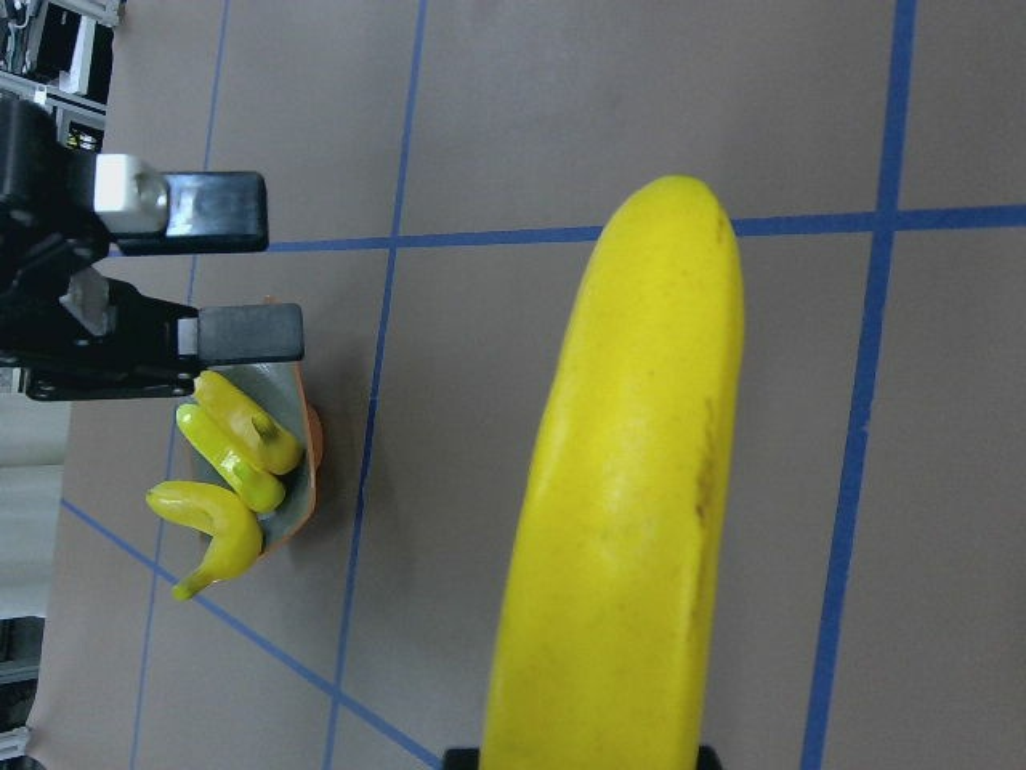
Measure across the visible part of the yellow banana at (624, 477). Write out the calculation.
True size ~ 3.9 cm
Opposite edges: (531, 466), (727, 490)
Size in pixels = sqrt((727 - 531)**2 + (490 - 466)**2) = 197 px
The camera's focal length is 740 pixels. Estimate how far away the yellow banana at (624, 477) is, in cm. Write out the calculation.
Distance = focal length * true size / size in pixels = 740 * 3.9 / 197 = 14.6 cm
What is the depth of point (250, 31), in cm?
86.7
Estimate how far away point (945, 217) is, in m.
0.352
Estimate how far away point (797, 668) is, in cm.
38.3
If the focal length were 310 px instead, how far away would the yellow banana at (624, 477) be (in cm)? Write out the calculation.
Distance = focal length * true size / size in pixels = 310 * 3.9 / 197 = 6.1 cm
